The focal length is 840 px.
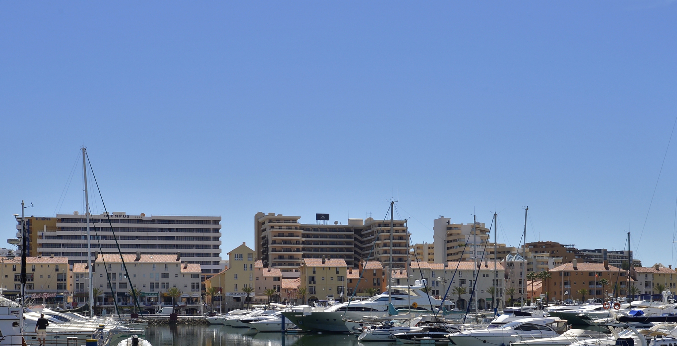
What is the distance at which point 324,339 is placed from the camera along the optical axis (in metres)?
74.5

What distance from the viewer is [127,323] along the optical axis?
69.5 meters

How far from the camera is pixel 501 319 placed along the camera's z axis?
216ft

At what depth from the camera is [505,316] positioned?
67.7 m

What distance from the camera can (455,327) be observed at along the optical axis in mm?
66298

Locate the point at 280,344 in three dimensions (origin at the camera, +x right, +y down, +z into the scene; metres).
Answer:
(-4.79, 14.29, 69.21)

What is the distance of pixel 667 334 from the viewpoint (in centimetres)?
4883

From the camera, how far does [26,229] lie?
4469 centimetres

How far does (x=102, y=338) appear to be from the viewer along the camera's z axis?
42.3 meters

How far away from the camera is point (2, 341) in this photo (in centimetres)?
3478
